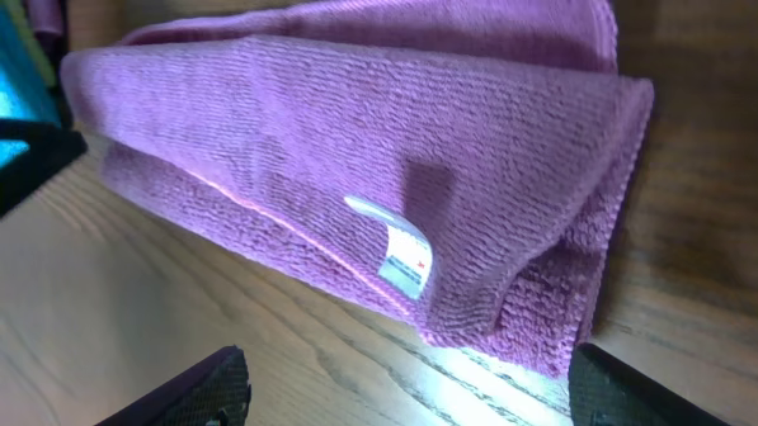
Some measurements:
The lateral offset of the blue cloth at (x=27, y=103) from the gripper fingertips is 309 millimeters left.
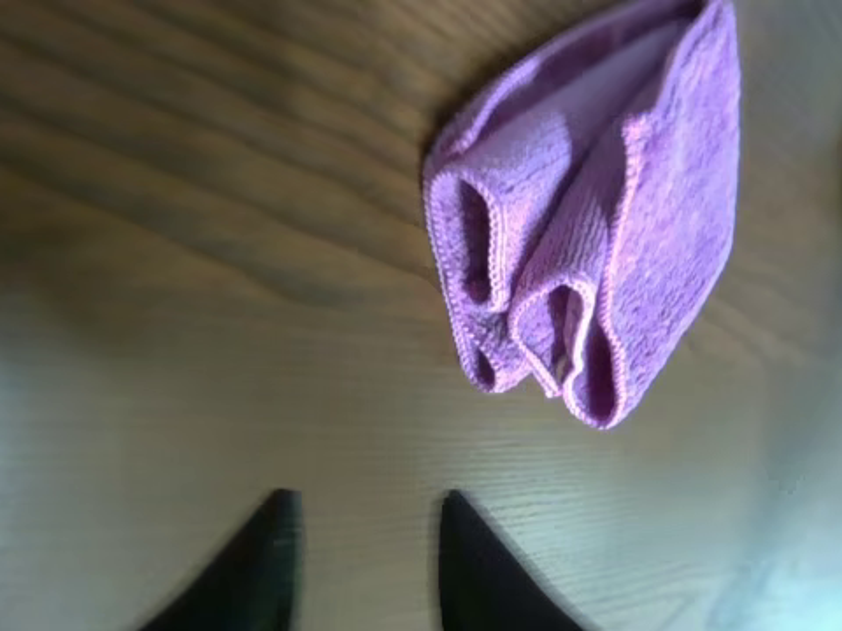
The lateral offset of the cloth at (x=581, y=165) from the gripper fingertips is 68 millimeters right.
